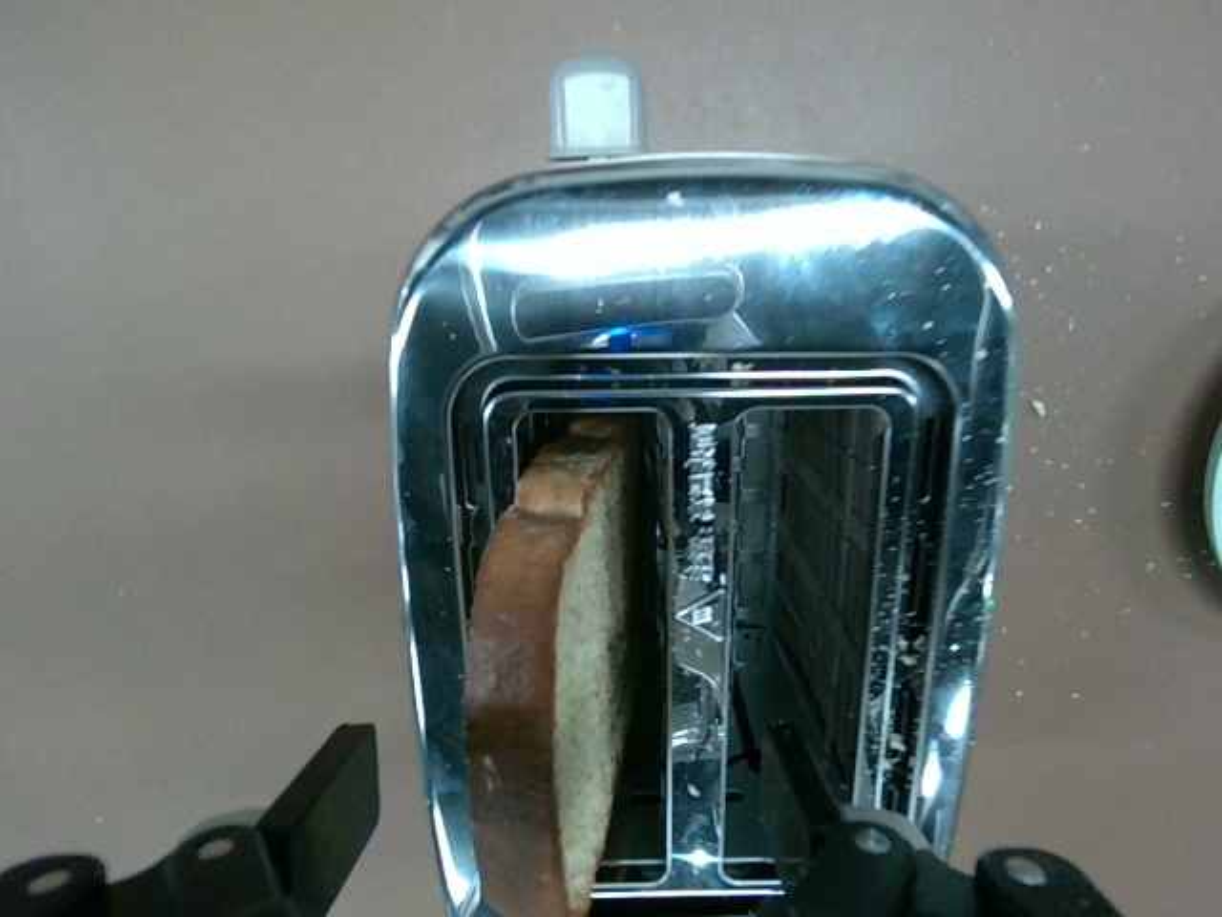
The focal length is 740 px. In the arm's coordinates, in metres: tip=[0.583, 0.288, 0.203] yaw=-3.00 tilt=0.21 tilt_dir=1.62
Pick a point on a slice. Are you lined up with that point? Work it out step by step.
Slice: at (545, 696)
Where the gripper would land: (570, 746)
Gap right in the picture: about -0.003 m
Gap up in the picture: about 0.025 m
Picture right, in the arm's axes = (cos(yaw), sin(yaw)) = (cos(-3.00), sin(-3.00)) = (-0.990, -0.141)
Picture up, in the arm's axes = (-sin(yaw), cos(yaw)) = (0.141, -0.990)
Move = gap right * picture right + gap up * picture up = -0.003 * (-0.990, -0.141) + 0.025 * (0.141, -0.990) = (0.006, -0.024) m
Goal = tip + move = (0.583, 0.288) + (0.006, -0.024) = (0.589, 0.264) m
Distance to move = sqrt(0.006^2 + (-0.024)^2) = 0.025 m
Lined up (within 0.02 m)? 0.025 >= 0.02, so no
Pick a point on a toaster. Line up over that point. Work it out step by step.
Toaster: at (795, 319)
Where the gripper would land: (570, 746)
Gap right in the picture: about 0.050 m
Gap up in the picture: about 0.090 m
Picture right, in the arm's axes = (cos(yaw), sin(yaw)) = (cos(-3.00), sin(-3.00)) = (-0.990, -0.141)
Picture up, in the arm's axes = (-sin(yaw), cos(yaw)) = (0.141, -0.990)
Move = gap right * picture right + gap up * picture up = 0.050 * (-0.990, -0.141) + 0.090 * (0.141, -0.990) = (-0.037, -0.096) m
Goal = tip + move = (0.583, 0.288) + (-0.037, -0.096) = (0.546, 0.192) m
Distance to move = sqrt((-0.037)^2 + (-0.096)^2) = 0.103 m
Already lined up (within 0.02 m)? 0.103 >= 0.02, so no
